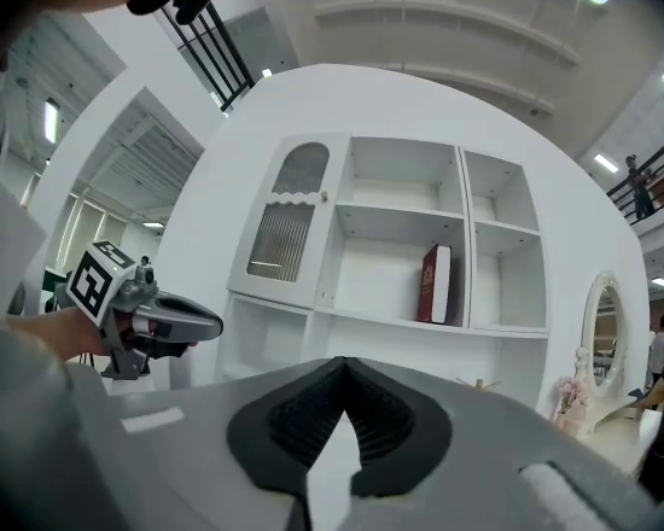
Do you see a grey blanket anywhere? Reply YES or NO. NO
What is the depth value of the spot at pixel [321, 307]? about 46.5 cm
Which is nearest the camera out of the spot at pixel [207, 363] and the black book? I don't see a black book.
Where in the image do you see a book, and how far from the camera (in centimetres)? [434, 284], 43.5 cm
